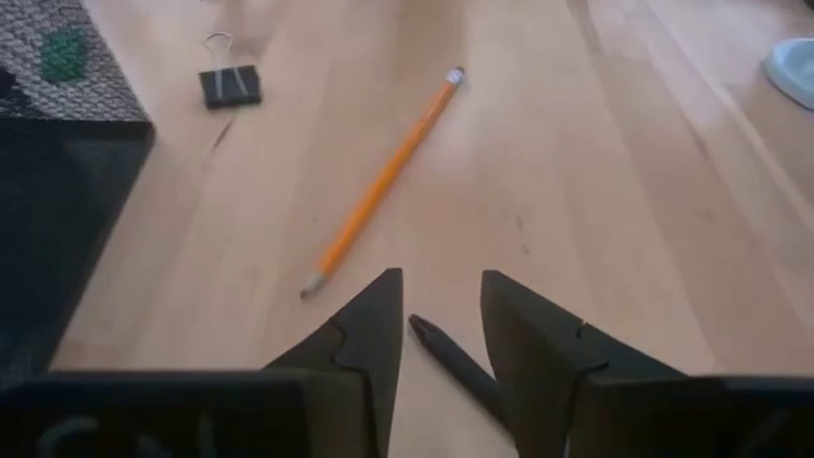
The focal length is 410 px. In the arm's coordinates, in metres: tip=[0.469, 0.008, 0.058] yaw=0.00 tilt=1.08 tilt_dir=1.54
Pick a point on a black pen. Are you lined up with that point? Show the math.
Black pen: pixel (454, 363)
Going straight down, the gripper lands at: (422, 384)
Gap right in the picture ≈ 0.012 m
Gap up in the picture ≈ 0.008 m
Picture right, in the arm's axes = (cos(yaw), sin(yaw)) = (cos(0.00), sin(0.00)) = (1.000, 0.000)
Picture up, in the arm's axes = (-sin(yaw), cos(yaw)) = (0.000, 1.000)
Move = gap right × picture right + gap up × picture up = 0.012 × (1.000, 0.000) + 0.008 × (0.000, 1.000) = (0.012, 0.008) m
Target = tip + move = (0.469, 0.008) + (0.012, 0.008) = (0.481, 0.016) m
Length of the move = √(0.012² + 0.008²) = 0.014 m
Lined up (within 0.02 m)? 0.014 < 0.02, so yes
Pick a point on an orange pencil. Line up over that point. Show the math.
Orange pencil: pixel (380, 185)
Going straight down, the gripper lands at: (422, 384)
Gap right in the picture ≈ -0.020 m
Gap up in the picture ≈ 0.100 m
Picture right, in the arm's axes = (cos(yaw), sin(yaw)) = (cos(0.00), sin(0.00)) = (1.000, 0.000)
Picture up, in the arm's axes = (-sin(yaw), cos(yaw)) = (0.000, 1.000)
Move = gap right × picture right + gap up × picture up = -0.020 × (1.000, 0.000) + 0.100 × (0.000, 1.000) = (-0.020, 0.100) m
Target = tip + move = (0.469, 0.008) + (-0.020, 0.100) = (0.449, 0.108) m
Length of the move = √((-0.020)² + 0.100²) = 0.102 m
Lined up before moving (within 0.02 m)? 0.102 ≥ 0.02, so no
